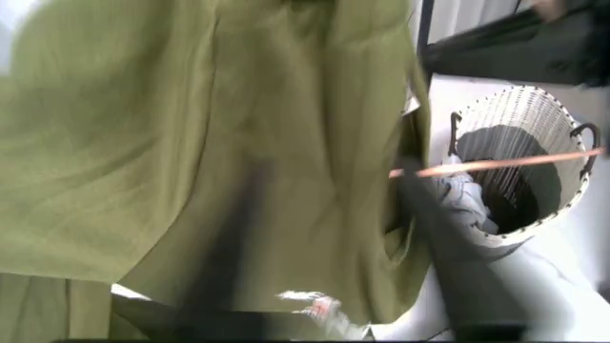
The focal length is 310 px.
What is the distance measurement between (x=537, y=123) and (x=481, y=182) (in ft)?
1.030

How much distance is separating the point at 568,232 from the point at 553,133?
1.455 ft

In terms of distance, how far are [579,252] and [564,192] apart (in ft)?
1.315

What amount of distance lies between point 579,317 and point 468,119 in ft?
2.361

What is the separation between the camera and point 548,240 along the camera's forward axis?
1.102 meters

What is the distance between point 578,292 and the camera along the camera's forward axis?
1008 mm

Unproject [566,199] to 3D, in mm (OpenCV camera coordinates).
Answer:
(687, 71, 807)

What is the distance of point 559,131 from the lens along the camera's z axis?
0.872 metres

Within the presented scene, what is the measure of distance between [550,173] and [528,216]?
0.630 ft

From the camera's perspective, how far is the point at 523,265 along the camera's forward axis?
3.520 ft

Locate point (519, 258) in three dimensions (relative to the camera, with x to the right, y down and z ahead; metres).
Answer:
(0.760, 0.306, 1.087)

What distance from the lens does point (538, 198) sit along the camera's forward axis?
1.010 meters

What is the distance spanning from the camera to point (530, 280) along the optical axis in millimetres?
1044

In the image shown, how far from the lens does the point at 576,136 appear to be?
803 mm

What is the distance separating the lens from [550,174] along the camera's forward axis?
934mm

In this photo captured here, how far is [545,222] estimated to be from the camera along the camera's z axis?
2.329 feet

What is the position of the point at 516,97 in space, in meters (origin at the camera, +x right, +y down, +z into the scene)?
(0.665, -0.239, 0.969)
